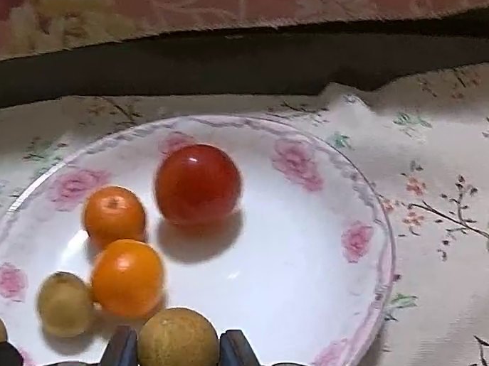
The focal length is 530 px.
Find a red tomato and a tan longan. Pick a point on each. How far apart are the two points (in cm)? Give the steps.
Red tomato: at (197, 184), depth ≈ 23.8 cm
Tan longan: at (65, 305), depth ≈ 21.8 cm
Offset in the image plane ≈ 7.6 cm
Depth offset = 23.8 - 21.8 = 2.0 cm
Distance = sqrt(offset in the image plane^2 + depth offset^2) = sqrt(7.6^2 + 2.0^2) = 7.9 cm
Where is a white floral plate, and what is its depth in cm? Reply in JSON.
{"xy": [313, 266], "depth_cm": 22.7}
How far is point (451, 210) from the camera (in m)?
0.239
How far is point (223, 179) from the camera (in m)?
0.238
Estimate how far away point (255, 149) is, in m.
0.268
